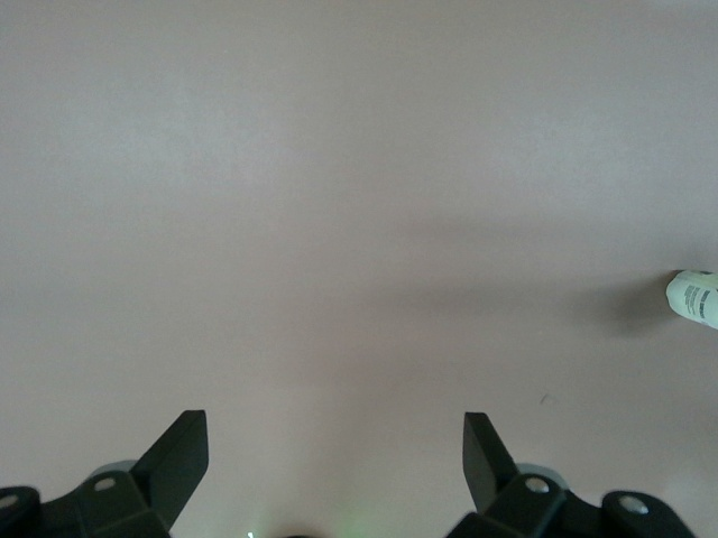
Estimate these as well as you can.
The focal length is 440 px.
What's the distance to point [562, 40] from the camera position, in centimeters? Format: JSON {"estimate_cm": 56.7}
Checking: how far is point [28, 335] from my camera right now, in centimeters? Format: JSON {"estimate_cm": 60.0}
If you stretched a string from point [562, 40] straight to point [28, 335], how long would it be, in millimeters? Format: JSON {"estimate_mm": 828}
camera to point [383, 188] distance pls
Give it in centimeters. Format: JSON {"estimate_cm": 59.2}
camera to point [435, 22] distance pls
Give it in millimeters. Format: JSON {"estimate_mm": 551}
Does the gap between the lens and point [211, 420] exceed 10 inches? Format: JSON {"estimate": true}
